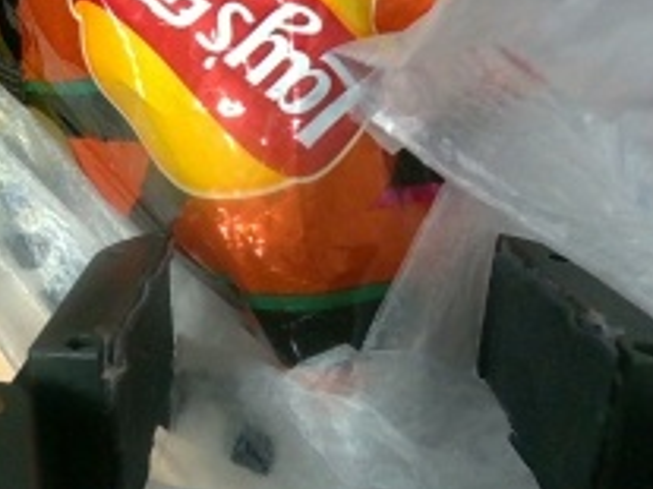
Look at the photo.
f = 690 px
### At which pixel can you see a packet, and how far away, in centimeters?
[225, 23], 11.3 cm

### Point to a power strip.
not in the image

